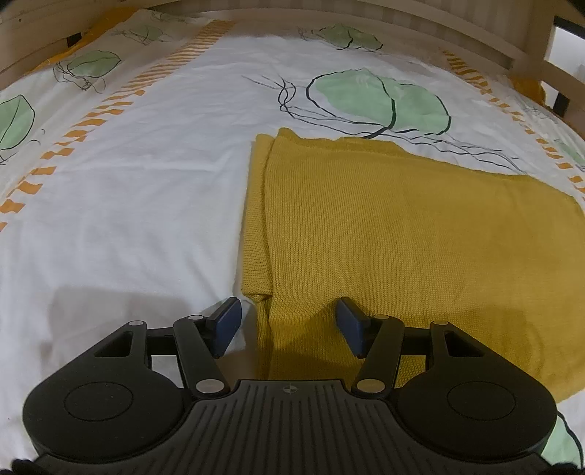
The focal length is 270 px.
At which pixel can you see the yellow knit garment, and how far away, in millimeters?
(395,249), 161 millimeters

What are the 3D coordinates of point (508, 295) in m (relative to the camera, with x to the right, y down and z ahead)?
(0.153, 0.036, 0.142)

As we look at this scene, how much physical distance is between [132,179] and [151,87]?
28.0 centimetres

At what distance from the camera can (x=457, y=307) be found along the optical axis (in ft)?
0.450

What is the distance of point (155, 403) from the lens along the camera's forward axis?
0.050m

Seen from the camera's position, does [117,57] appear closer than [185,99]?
No

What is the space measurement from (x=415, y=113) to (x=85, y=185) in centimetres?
41.9

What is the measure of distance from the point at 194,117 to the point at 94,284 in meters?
0.227

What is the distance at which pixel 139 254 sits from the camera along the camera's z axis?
15.2cm

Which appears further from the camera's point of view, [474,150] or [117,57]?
[117,57]

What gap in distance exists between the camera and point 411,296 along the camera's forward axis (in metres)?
0.141

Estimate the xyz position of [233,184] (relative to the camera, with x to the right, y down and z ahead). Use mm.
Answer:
(-42, -46, 201)

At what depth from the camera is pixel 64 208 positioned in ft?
0.567

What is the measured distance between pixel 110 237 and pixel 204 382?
145mm

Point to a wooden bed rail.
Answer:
[422,10]

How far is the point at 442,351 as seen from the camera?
0.233ft

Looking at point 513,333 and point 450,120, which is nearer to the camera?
point 513,333

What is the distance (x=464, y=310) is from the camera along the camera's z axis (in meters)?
0.136

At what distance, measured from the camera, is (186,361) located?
0.071m
